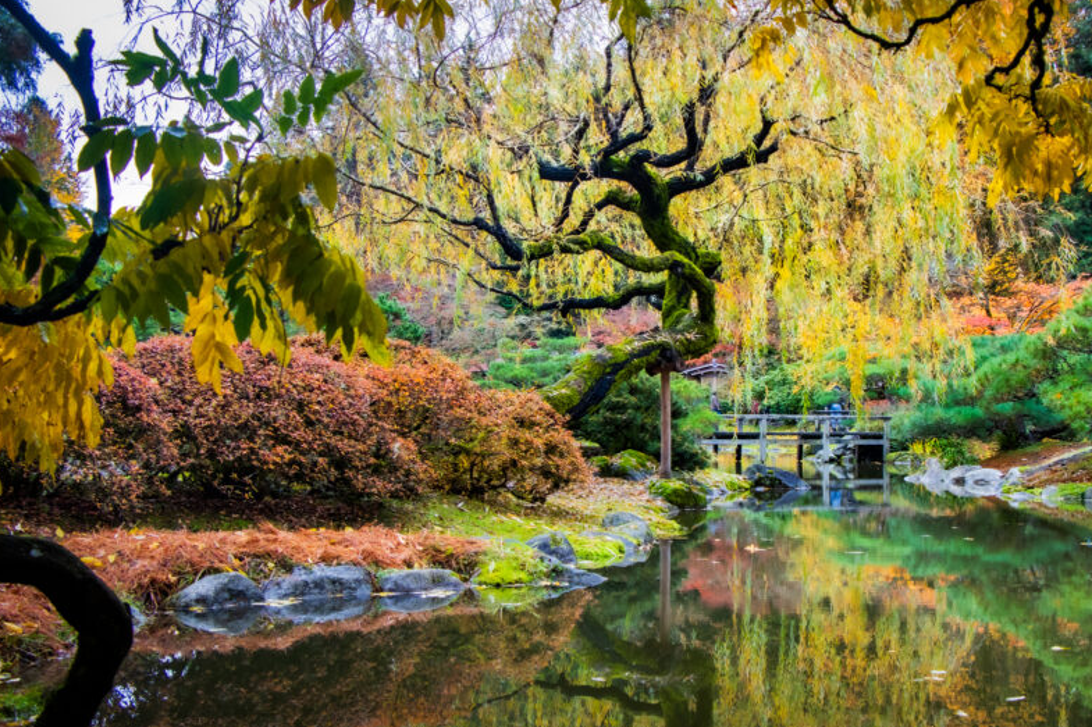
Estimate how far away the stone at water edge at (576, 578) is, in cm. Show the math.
Opposite edges: (552, 572), (606, 581)
Physical span ≈ 35.2 cm
Span in pixels = √((606 - 552)² + (581 - 572)²) = 55 px
Focal length ≈ 970 px
Depth = focal length × physical span / span in pixels = 970 × 35.2 / 55 = 620.8 cm
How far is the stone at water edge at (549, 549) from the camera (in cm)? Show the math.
Opposite edges: (527, 540), (575, 564)
Physical span ≈ 37.1 cm
Span in pixels = √((575 - 527)² + (564 - 540)²) = 54 px
Depth = focal length × physical span / span in pixels = 970 × 37.1 / 54 = 666.4 cm
